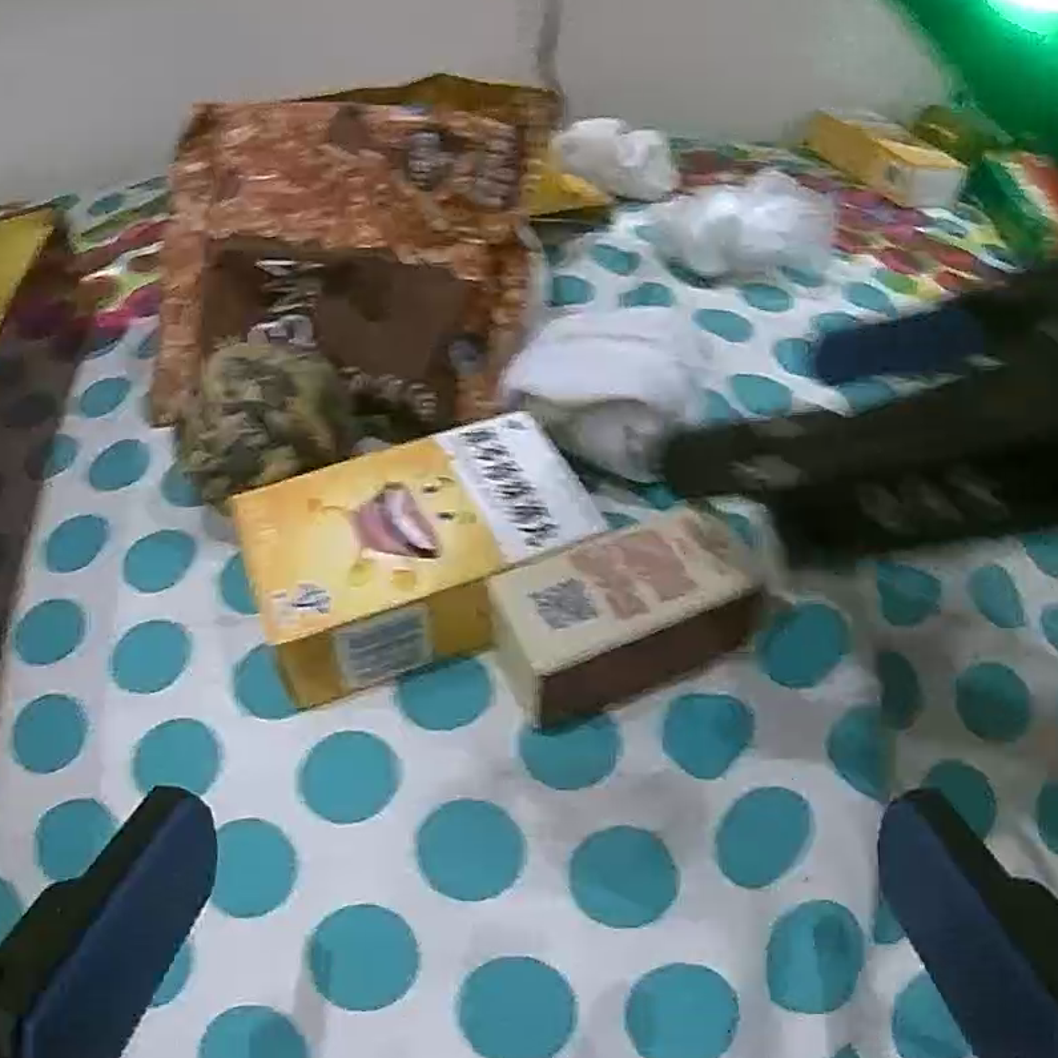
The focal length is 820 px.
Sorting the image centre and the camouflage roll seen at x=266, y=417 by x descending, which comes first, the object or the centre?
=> the centre
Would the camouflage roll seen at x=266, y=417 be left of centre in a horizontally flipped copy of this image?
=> no
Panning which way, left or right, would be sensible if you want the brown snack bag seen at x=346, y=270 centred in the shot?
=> left
